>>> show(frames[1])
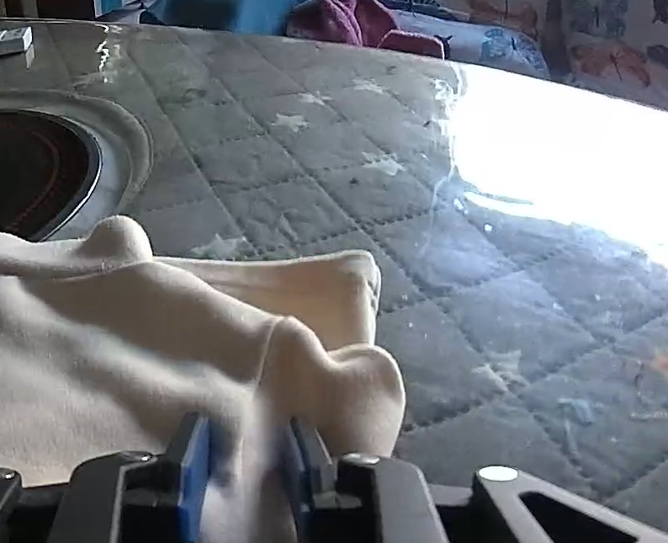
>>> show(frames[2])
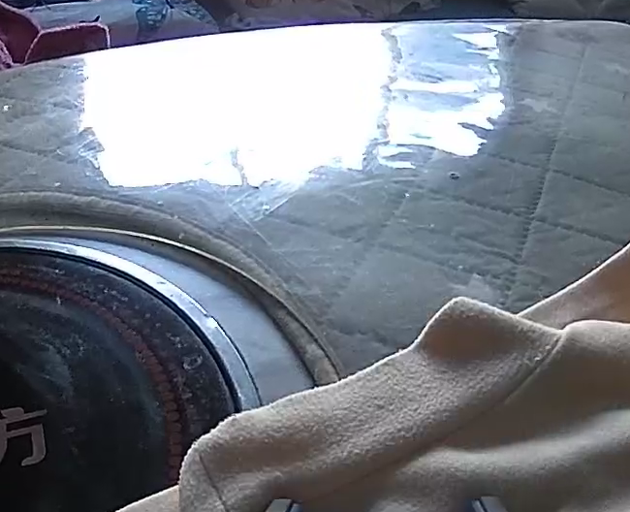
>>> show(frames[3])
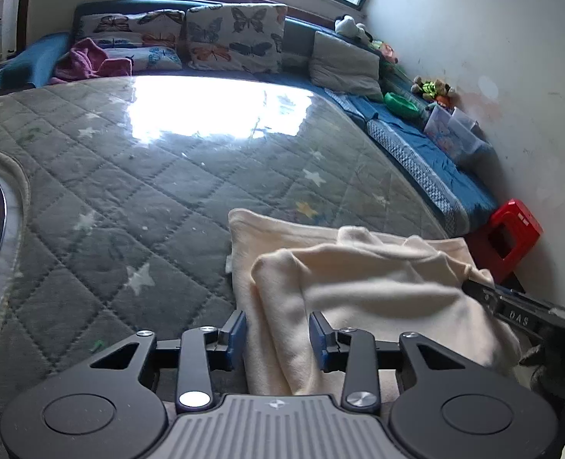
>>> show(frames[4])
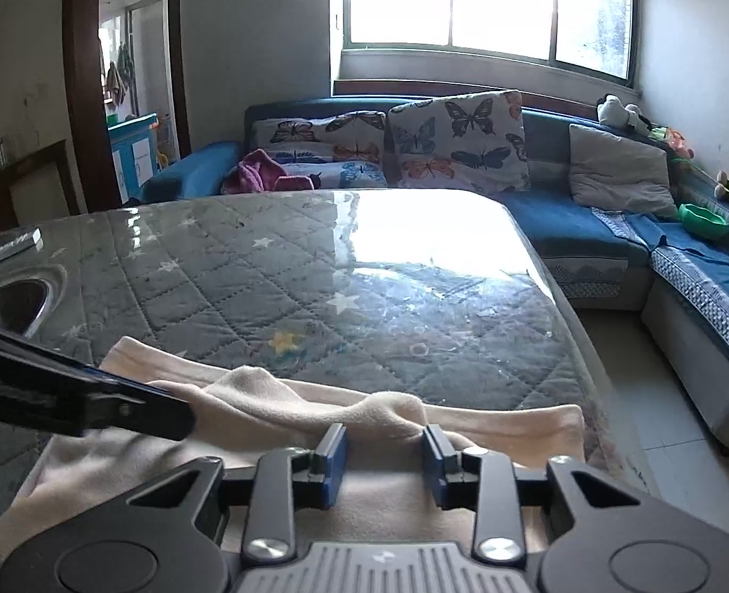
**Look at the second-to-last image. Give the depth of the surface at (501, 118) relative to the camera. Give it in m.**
1.436

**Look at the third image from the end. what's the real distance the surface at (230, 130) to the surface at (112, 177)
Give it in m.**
0.071

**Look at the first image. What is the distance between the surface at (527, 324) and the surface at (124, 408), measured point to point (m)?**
0.159

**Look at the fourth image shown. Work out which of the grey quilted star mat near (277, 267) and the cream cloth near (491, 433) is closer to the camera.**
cream cloth

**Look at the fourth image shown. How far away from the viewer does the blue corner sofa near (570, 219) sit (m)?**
1.410

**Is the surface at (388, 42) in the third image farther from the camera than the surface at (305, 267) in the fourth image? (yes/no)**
Yes.

